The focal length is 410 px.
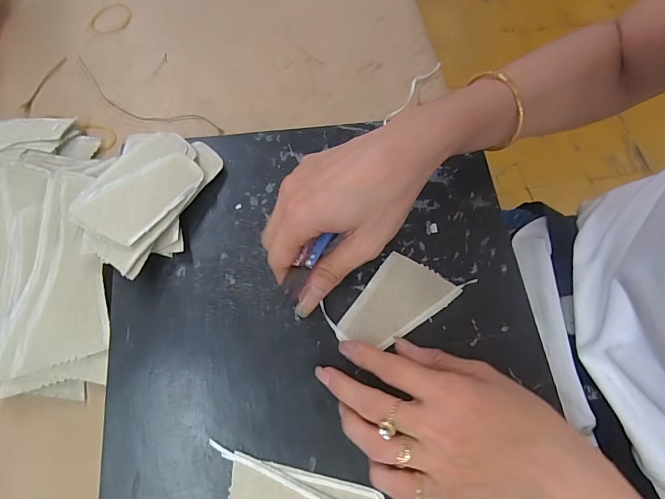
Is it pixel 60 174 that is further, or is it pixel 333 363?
pixel 60 174

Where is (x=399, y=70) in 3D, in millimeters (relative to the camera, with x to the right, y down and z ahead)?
(66, -178, 409)

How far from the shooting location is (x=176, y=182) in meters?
0.299

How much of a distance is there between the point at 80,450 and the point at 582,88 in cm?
43.3

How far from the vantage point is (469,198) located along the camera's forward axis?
0.337 m

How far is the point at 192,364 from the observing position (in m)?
0.277

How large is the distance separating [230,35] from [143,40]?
0.088m

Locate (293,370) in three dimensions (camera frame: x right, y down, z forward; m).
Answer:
(-0.028, 0.084, 0.282)

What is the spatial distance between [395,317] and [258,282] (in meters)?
0.104

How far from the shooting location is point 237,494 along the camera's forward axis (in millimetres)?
248

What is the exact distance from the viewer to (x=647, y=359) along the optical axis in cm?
27.0

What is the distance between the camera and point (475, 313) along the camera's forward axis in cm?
30.5

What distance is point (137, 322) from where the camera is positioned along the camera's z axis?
285 mm

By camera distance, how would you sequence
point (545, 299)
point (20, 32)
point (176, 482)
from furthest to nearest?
point (20, 32) → point (545, 299) → point (176, 482)

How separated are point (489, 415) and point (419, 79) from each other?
31.2cm

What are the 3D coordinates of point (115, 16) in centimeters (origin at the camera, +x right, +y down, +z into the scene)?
(-22.5, -24.1, 40.8)

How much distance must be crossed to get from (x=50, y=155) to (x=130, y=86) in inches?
4.03

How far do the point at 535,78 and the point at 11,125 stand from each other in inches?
16.55

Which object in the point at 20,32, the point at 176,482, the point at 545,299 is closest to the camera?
the point at 176,482

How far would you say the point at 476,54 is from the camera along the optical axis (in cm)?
141.8

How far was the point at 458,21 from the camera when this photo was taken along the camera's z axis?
4.712ft

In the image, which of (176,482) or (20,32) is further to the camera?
(20,32)

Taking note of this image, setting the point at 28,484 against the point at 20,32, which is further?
the point at 20,32
